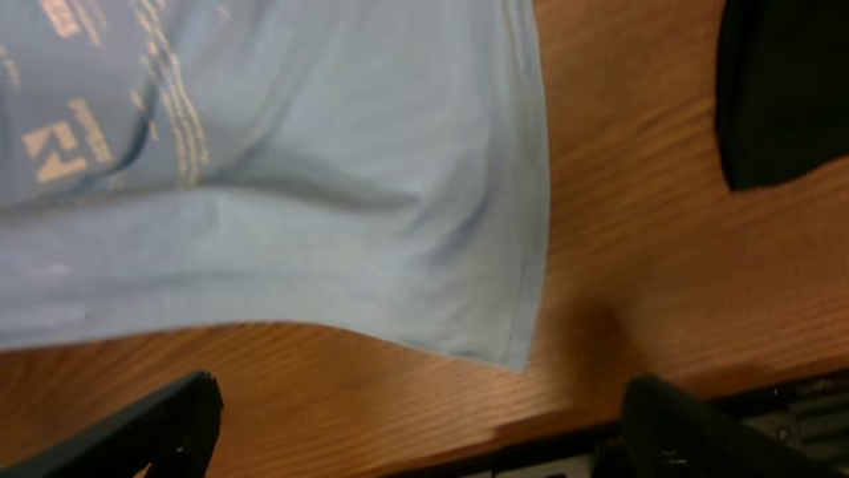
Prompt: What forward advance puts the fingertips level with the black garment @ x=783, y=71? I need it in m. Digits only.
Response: 0.178

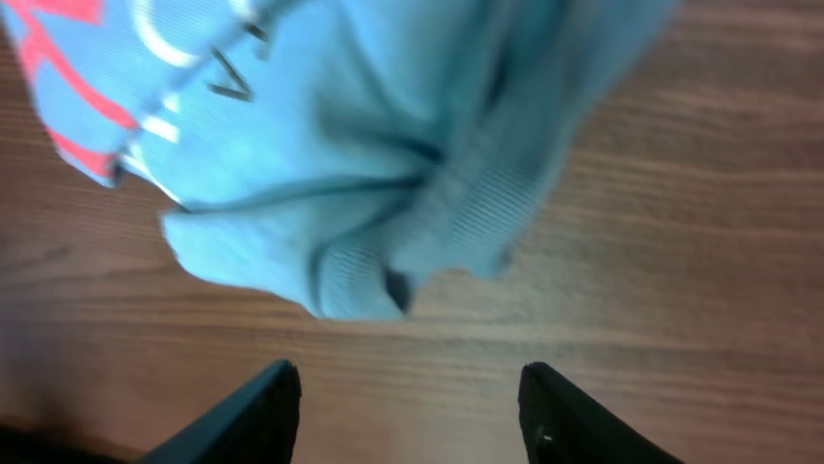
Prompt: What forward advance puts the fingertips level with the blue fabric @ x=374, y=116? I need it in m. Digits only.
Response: 0.040

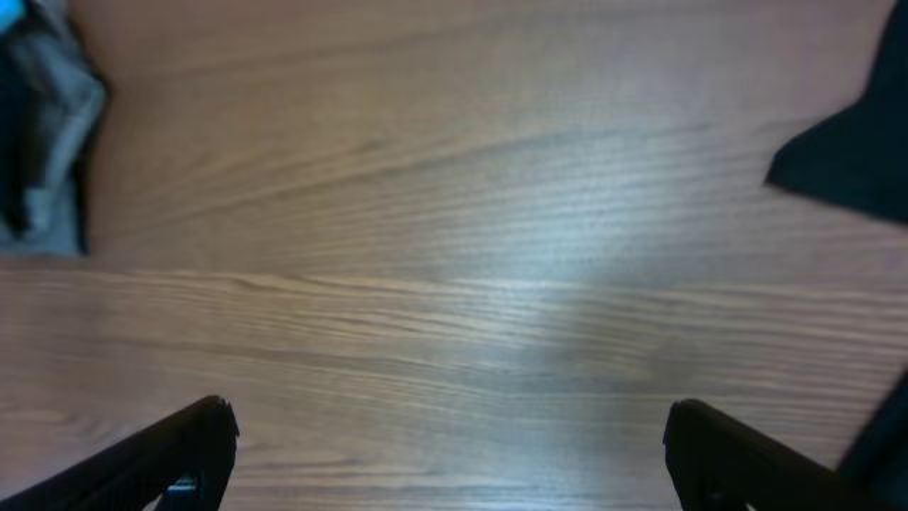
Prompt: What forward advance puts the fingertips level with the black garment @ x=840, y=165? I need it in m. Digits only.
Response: 0.228

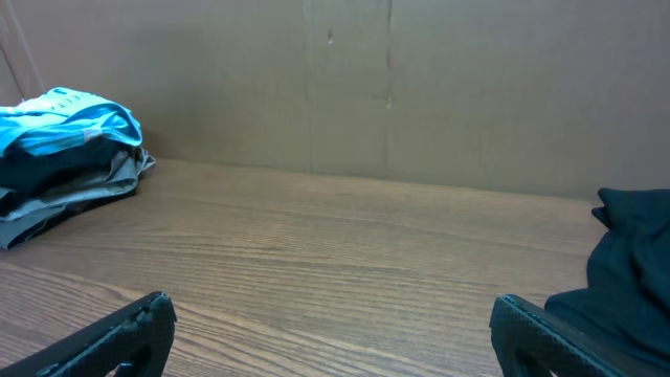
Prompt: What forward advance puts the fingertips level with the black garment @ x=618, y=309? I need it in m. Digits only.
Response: 0.176

